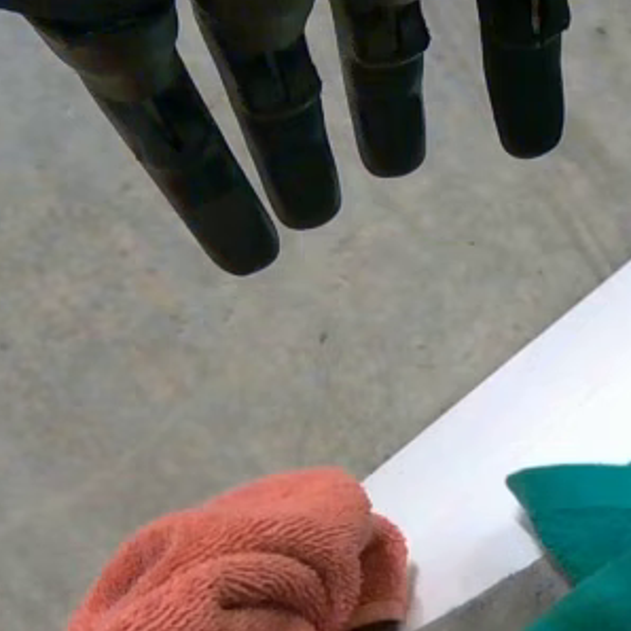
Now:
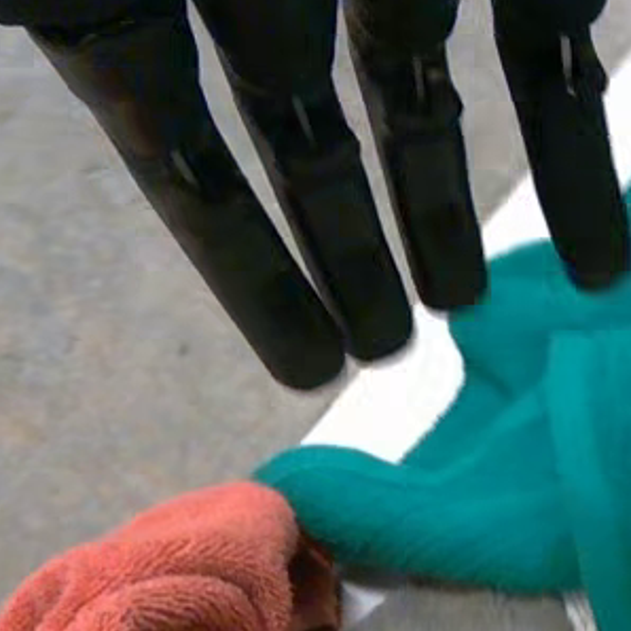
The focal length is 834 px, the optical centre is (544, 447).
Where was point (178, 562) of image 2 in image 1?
[265, 540]
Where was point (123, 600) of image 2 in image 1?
[214, 569]
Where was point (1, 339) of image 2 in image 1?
[161, 299]
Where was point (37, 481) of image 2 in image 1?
[170, 430]
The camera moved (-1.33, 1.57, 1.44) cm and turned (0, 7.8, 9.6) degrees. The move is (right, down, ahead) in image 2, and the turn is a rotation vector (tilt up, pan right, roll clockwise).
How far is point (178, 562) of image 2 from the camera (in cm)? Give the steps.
Match in image 1: (265, 540)
Lens distortion: small
Corrected for the turn = (265, 540) rotated by (0, -7.8, -9.6) degrees = (154, 603)
Disparity in y = 603 − 562 = 41 px
Pixels from centre = 603 − 447 = 156 px
Depth = (focal length × move down − pixels from centre × move ahead) / disparity = (834 × 1.57 − 156 × 1.44) / 41 = (1309.38 − 224.64) / 41 = 1084.74 / 41 = 26.5 cm
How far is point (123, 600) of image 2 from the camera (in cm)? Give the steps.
Match in image 1: (214, 569)
Lens distortion: small
Corrected for the turn = (214, 569) rotated by (0, -7.8, -9.6) degrees = (102, 644)
Disparity in y = 644 − 600 = 44 px
Pixels from centre = 644 − 447 = 197 px
Depth = (focal length × move down − pixels from centre × move ahead) / disparity = (834 × 1.57 − 197 × 1.44) / 44 = (1309.38 − 283.68) / 44 = 1025.7 / 44 = 23.3 cm
